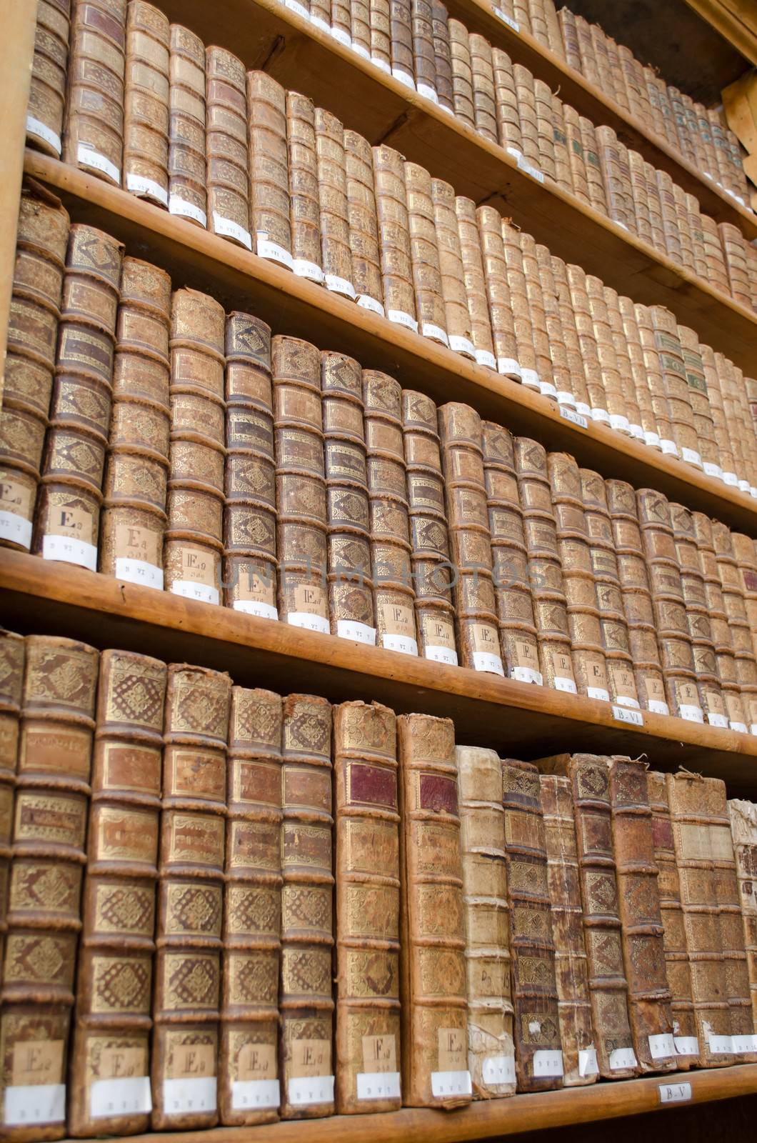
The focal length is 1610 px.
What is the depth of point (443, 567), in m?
1.637
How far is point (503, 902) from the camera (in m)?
1.494
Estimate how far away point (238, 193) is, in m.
1.631
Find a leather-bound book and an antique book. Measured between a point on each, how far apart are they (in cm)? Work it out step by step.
Leather-bound book: pixel (120, 904), depth ≈ 123.4 cm
Antique book: pixel (188, 900), depth ≈ 127.1 cm
Gap across the image ≈ 4.8 cm
Depth gap = 127.1 - 123.4 = 3.7 cm
Straight-line distance = √(gap across the image² + depth gap²) = √(4.8² + 3.7²) = 6.1 cm
